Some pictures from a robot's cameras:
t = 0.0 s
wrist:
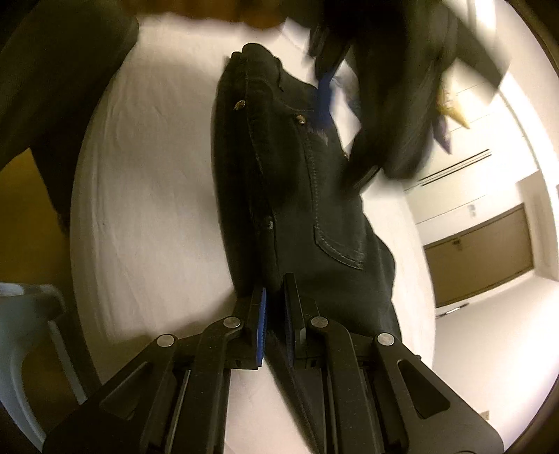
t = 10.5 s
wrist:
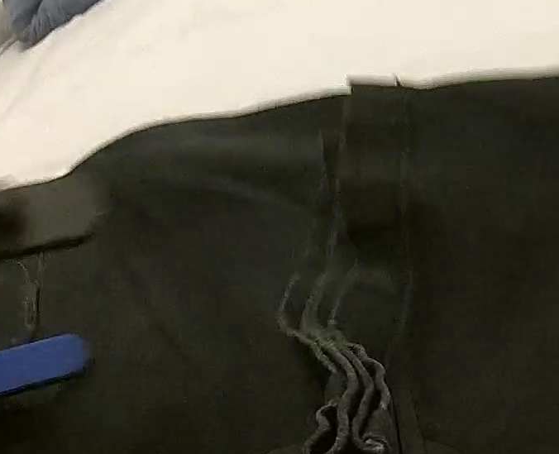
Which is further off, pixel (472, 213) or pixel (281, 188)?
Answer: pixel (281, 188)
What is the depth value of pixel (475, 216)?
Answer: 17.7 cm
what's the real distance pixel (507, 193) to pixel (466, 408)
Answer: 8.5 cm
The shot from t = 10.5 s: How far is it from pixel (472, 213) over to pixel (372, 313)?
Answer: 5.3 cm
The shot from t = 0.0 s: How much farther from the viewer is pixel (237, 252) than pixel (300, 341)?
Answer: 6.1 cm
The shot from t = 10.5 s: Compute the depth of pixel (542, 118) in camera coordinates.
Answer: 19.8 cm
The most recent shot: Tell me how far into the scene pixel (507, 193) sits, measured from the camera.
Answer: 18.0 cm
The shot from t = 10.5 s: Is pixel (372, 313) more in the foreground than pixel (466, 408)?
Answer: no
